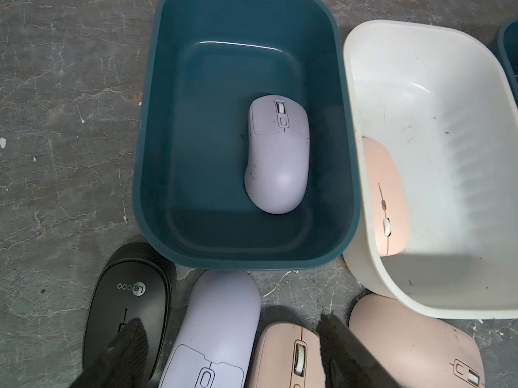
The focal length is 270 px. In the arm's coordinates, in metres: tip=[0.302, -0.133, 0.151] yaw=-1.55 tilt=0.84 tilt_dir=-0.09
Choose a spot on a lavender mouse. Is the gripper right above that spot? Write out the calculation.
Lavender mouse: pixel (213, 351)
Spot straight below the gripper: (217, 315)
Offset right in the image: about -0.003 m
Offset up in the image: about -0.022 m
Image right, in the arm's axes = (cos(yaw), sin(yaw)) = (cos(-1.55), sin(-1.55)) = (0.021, -1.000)
Image up, in the arm's axes = (-sin(yaw), cos(yaw)) = (1.000, 0.021)
Move = offset right * image right + offset up * image up = -0.003 * (0.021, -1.000) + (-0.022) * (1.000, 0.021) = (-0.022, 0.003) m
New position = tip + move = (0.302, -0.133) + (-0.022, 0.003) = (0.280, -0.130) m
Distance to move = sqrt((-0.022)^2 + 0.003^2) = 0.022 m
Lined up (within 0.02 m)? 0.022 >= 0.02, so no
